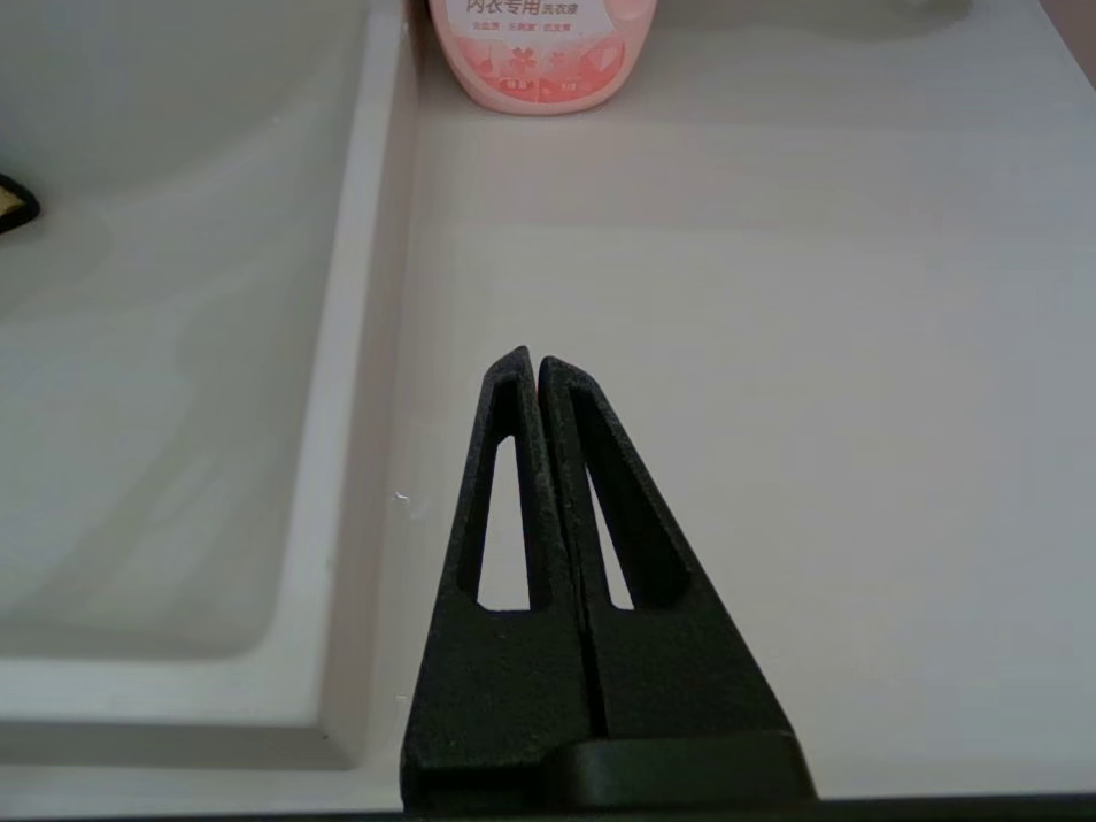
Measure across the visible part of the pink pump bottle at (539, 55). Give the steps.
Real size ~ 9.6 cm
Endpoints: (445, 55), (639, 55)
Apparent size = 639 - 445 = 194 px
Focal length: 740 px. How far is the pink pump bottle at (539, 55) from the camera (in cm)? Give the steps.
Depth = focal length * real size / apparent size = 740 * 9.6 / 194 = 36.6 cm
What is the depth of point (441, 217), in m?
0.350
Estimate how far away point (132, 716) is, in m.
0.193
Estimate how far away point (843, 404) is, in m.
0.299
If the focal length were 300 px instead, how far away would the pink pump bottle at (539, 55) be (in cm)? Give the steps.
Depth = focal length * real size / apparent size = 300 * 9.6 / 194 = 14.8 cm
